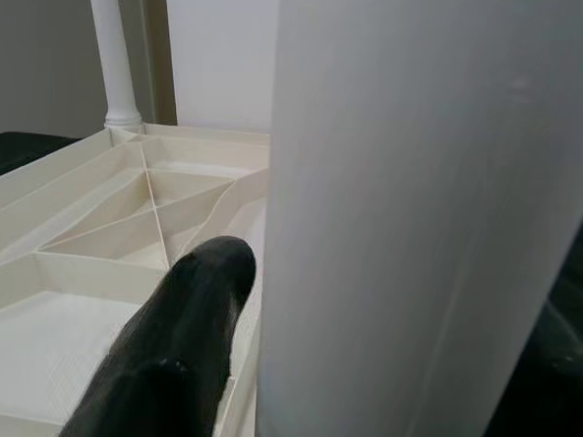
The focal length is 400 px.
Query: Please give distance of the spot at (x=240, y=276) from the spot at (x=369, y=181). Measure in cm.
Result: 3.8 cm.
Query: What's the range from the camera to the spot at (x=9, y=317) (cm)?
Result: 26.8 cm.
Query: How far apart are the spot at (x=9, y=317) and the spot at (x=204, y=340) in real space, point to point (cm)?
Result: 27.2 cm.
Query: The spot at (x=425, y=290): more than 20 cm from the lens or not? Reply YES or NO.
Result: NO.
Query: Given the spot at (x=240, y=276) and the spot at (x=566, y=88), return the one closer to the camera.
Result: The spot at (x=566, y=88).
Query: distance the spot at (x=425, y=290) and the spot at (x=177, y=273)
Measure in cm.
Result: 4.5 cm.
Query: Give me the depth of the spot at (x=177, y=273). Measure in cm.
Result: 7.6 cm.
